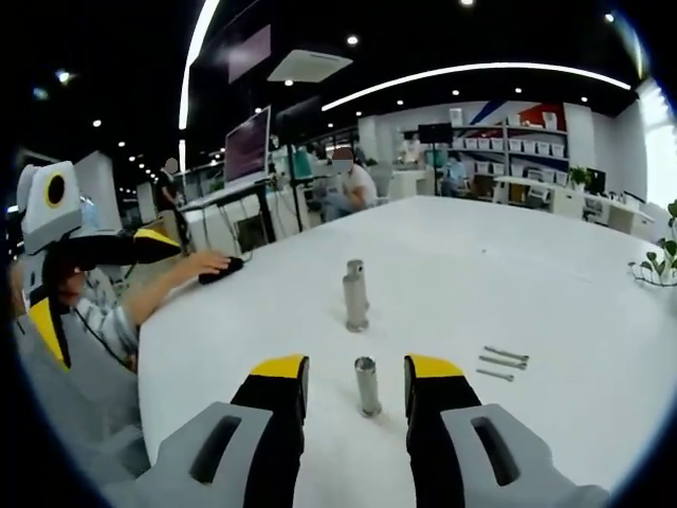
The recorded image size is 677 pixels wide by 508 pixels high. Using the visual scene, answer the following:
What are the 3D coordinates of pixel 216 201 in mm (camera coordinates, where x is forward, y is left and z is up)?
(498, 346, 147)

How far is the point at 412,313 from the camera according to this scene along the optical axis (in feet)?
0.852

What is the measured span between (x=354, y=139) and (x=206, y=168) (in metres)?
4.016

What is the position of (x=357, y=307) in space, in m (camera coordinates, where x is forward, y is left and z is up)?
(0.234, -0.008, -0.052)

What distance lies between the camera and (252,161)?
0.650 metres

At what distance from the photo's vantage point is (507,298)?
0.816 feet

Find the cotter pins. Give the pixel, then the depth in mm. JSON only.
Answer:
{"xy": [500, 361], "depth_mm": 164}

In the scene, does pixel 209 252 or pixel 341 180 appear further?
pixel 341 180

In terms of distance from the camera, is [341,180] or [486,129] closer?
[341,180]

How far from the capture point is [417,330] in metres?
0.231

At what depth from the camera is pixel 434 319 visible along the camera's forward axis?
24.3 centimetres

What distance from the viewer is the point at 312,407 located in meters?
0.156

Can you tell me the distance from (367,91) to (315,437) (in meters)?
5.199

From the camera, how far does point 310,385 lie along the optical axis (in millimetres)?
179

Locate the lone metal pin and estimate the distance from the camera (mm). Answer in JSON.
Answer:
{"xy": [366, 384], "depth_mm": 127}

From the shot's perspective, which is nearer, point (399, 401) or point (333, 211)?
point (399, 401)

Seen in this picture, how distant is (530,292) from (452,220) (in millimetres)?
400

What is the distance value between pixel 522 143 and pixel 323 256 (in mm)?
5212

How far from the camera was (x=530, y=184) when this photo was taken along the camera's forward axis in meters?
2.189
